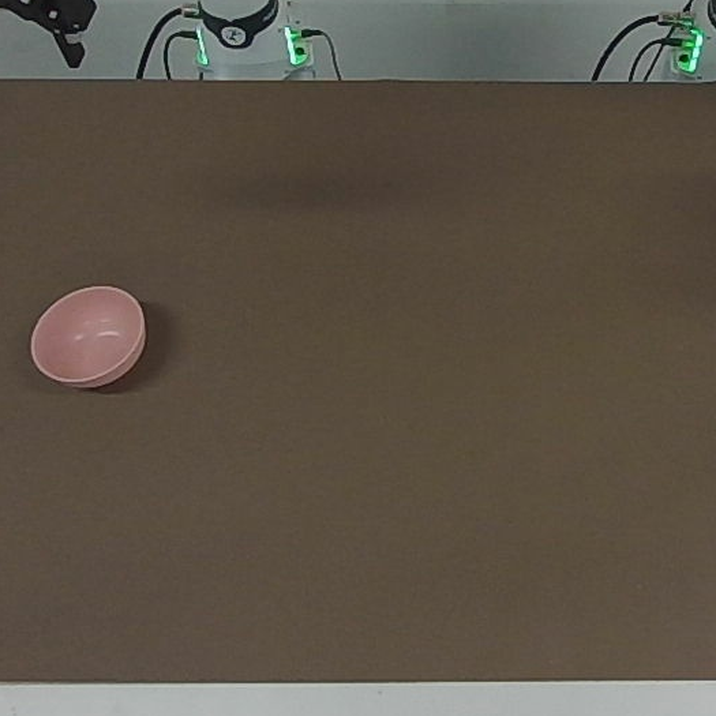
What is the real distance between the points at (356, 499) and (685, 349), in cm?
41.3
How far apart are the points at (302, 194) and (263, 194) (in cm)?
5.1
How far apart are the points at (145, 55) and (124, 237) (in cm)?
52.7
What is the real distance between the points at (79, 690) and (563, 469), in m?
0.505
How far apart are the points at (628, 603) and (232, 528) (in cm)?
40.4
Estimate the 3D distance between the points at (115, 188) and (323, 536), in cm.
55.8
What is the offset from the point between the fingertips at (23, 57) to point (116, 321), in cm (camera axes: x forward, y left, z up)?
26.5, 3.5, -25.1
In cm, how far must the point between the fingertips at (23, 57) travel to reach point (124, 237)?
39.7
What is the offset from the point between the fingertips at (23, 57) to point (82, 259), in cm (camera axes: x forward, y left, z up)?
33.8, 10.9, -18.2
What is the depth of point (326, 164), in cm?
114.7
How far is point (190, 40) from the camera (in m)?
1.355
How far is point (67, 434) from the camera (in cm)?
91.4
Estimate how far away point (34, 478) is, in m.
0.884
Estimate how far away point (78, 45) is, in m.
0.691
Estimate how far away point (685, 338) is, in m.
0.993
